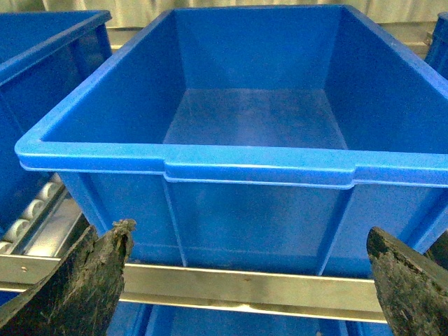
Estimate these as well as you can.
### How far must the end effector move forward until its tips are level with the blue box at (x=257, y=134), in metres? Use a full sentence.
The blue box at (x=257, y=134) lies ahead of the gripper tips, along the gripper axis, by 0.398 m.

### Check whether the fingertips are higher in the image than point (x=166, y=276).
Yes.

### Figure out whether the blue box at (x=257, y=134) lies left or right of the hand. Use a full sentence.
Aligning the TCP with the blue box at (x=257, y=134) requires a shift to the right.

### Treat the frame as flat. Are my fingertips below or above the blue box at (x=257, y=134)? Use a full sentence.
In the frame, the fingertips are below the blue box at (x=257, y=134).

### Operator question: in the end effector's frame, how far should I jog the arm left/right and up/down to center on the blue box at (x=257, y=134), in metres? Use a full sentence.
To line the gripper up with the blue box at (x=257, y=134) in its own frame, it should move 0.051 m right and 0.127 m down.

